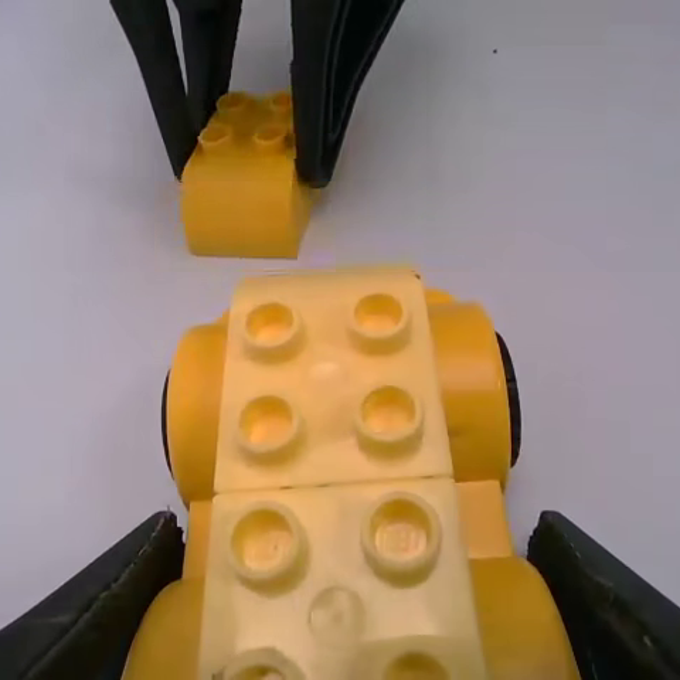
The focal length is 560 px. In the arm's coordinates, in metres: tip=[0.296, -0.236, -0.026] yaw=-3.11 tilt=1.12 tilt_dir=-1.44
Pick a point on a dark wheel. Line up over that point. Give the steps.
Dark wheel: at (503, 350)
Going straight down, the gripper lands at: (350, 546)
Error right in the picture ≈ 0.030 m
Error up in the picture ≈ 0.027 m
Picture right, in the arm's axes = (cos(yaw), sin(yaw)) = (cos(-3.11), sin(-3.11)) = (-1.000, -0.032)
Picture up, in the arm's axes = (-sin(yaw), cos(yaw)) = (0.032, -1.000)
Move = error right × picture right + error up × picture up = 0.030 × (-1.000, -0.032) + 0.027 × (0.032, -1.000) = (-0.029, -0.028) m
Target = tip + move = (0.296, -0.236) + (-0.029, -0.028) = (0.267, -0.264) m
Distance to move = √((-0.029)² + (-0.028)²) = 0.040 m
Lined up before the move (within 0.02 m)? 0.040 ≥ 0.02, so no
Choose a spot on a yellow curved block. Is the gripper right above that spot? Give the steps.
Yellow curved block: at (245, 204)
Going straight down, the gripper lands at: (350, 546)
Error right in the picture ≈ -0.028 m
Error up in the picture ≈ 0.092 m
Picture right, in the arm's axes = (cos(yaw), sin(yaw)) = (cos(-3.11), sin(-3.11)) = (-1.000, -0.032)
Picture up, in the arm's axes = (-sin(yaw), cos(yaw)) = (0.032, -1.000)
Move = error right × picture right + error up × picture up = -0.028 × (-1.000, -0.032) + 0.092 × (0.032, -1.000) = (0.031, -0.091) m
Target = tip + move = (0.296, -0.236) + (0.031, -0.091) = (0.327, -0.327) m
Distance to move = √(0.031² + (-0.091)²) = 0.096 m
Lined up (within 0.02 m)? 0.096 ≥ 0.02, so no
